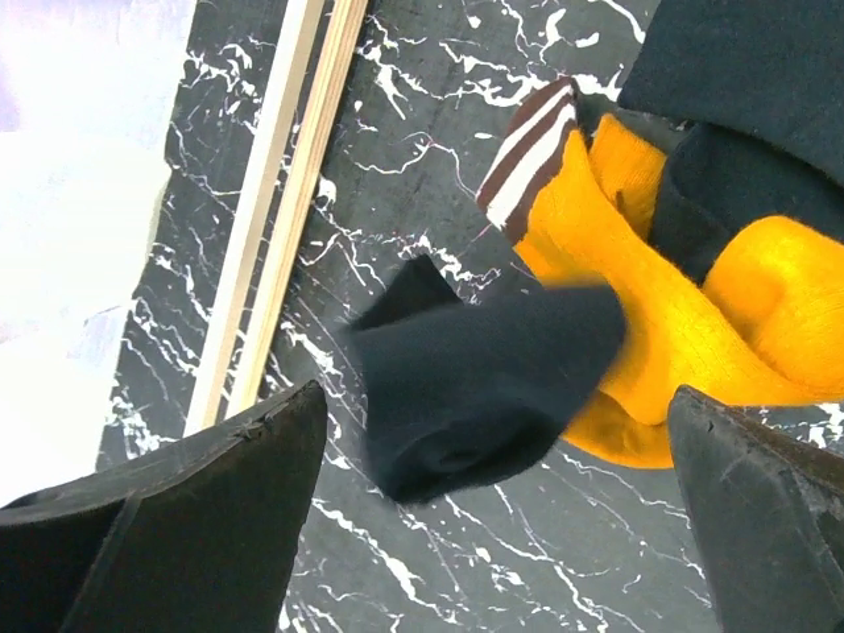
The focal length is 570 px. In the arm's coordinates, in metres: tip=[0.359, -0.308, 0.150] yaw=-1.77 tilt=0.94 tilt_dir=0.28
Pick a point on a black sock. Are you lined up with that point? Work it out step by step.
Black sock: pixel (781, 71)
Going straight down, the gripper lands at: (575, 365)
Offset right in the image ≈ 0.054 m
Offset up in the image ≈ 0.102 m
Image right, in the arm's axes = (cos(yaw), sin(yaw)) = (cos(-1.77), sin(-1.77)) = (-0.198, -0.980)
Image up, in the arm's axes = (-sin(yaw), cos(yaw)) = (0.980, -0.198)
Move = offset right × image right + offset up × image up = 0.054 × (-0.198, -0.980) + 0.102 × (0.980, -0.198) = (0.089, -0.073) m
Goal = tip + move = (0.359, -0.308) + (0.089, -0.073) = (0.448, -0.381) m
Distance to move = √(0.089² + (-0.073)²) = 0.115 m
Lined up (within 0.02 m)? 0.115 ≥ 0.02, so no
